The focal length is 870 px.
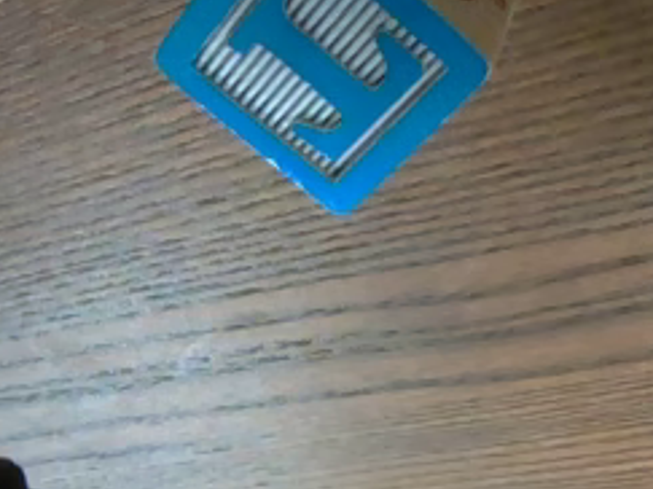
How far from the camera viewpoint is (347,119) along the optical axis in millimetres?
102

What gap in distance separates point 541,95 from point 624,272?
0.035 m

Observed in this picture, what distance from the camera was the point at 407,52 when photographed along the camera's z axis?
94mm

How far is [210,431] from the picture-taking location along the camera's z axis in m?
0.195

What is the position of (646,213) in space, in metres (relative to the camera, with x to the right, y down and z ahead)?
(0.050, -0.005, 0.131)

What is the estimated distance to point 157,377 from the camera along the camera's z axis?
0.624 feet

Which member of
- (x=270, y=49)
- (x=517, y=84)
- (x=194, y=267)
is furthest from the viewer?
(x=194, y=267)

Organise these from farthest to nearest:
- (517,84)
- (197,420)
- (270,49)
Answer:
(197,420) → (517,84) → (270,49)

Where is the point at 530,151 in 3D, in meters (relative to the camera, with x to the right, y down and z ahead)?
(0.032, -0.014, 0.132)

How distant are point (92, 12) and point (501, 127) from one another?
2.62 inches

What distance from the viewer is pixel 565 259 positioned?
0.464ft

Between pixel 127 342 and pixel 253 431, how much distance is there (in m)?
0.032

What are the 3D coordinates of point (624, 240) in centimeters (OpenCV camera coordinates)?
(4.8, -0.1, 13.6)

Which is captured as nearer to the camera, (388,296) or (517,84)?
(517,84)

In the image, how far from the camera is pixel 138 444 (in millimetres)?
206

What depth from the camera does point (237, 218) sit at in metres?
0.158

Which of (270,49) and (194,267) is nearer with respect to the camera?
(270,49)

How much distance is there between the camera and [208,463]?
0.663ft

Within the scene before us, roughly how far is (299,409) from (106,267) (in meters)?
0.047

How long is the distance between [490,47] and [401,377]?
0.089 metres

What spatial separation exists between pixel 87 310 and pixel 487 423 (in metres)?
0.083

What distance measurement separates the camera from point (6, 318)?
193 mm

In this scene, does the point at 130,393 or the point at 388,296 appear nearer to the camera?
the point at 388,296
